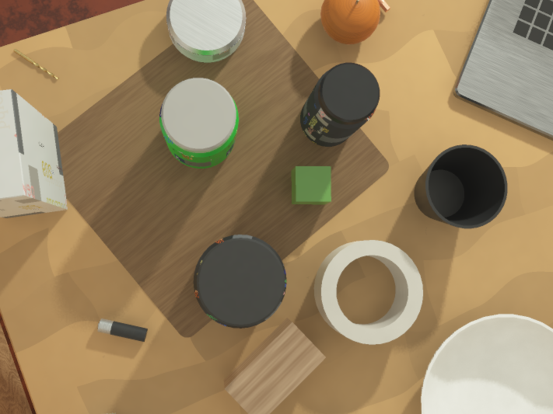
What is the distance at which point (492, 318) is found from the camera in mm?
690

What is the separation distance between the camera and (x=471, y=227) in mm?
661

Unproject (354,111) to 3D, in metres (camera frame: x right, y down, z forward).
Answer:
(0.072, -0.089, 0.607)

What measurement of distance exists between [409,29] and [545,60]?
16.1 cm

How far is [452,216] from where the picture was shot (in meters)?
0.732

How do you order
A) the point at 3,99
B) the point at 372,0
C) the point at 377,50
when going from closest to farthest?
1. the point at 3,99
2. the point at 372,0
3. the point at 377,50

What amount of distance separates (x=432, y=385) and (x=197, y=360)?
25.4cm

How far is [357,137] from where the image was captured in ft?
2.420

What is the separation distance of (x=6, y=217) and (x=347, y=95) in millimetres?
378

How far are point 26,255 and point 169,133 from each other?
0.221 m

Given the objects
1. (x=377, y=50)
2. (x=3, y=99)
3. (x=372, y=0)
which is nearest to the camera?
(x=3, y=99)

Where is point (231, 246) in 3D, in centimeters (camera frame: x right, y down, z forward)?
(-4.0, 3.6, 58.8)

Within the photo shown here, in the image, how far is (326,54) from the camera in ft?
2.435

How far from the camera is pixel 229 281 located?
585 millimetres

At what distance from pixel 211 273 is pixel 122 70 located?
27.4cm

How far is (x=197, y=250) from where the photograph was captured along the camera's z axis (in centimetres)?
71.1

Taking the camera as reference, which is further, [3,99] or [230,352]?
[230,352]

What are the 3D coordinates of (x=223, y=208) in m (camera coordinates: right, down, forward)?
(-0.058, 0.002, 0.717)

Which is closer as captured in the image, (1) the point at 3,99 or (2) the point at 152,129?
(1) the point at 3,99

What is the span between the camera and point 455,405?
72.1cm

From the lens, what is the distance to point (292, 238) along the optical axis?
28.43 inches

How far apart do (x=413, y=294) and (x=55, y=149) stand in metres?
0.403
